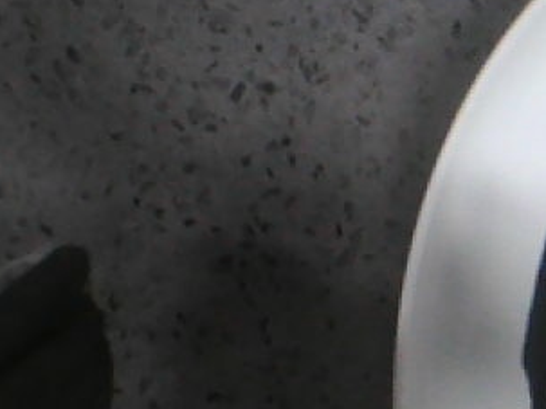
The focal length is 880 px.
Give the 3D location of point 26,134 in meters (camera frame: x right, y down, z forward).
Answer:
(-0.039, -0.011, 0.144)

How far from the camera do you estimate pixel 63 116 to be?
0.476 ft

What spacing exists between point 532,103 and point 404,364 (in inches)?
1.97

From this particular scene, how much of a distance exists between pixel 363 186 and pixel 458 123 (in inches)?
0.89

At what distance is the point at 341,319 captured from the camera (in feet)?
0.506

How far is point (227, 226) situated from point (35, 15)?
0.047 m

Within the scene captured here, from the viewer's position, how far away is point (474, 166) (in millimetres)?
146

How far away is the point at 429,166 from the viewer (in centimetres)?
15.8

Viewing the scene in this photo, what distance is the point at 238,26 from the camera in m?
0.151

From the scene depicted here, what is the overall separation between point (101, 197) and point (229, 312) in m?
0.028

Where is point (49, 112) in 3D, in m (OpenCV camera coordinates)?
(-0.036, -0.015, 0.145)

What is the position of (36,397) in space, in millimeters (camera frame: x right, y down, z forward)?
(-24, 20, 97)

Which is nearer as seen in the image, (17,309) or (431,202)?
(17,309)

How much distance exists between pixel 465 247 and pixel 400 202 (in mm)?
14

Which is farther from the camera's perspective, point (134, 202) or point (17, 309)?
point (134, 202)

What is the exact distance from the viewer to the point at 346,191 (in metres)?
0.155

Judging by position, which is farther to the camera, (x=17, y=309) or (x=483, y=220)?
(x=483, y=220)

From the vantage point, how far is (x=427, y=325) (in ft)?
0.504

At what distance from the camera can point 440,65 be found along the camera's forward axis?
15.9 centimetres

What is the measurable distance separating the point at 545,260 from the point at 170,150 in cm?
6.4

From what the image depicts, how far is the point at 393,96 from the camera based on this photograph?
0.515 feet
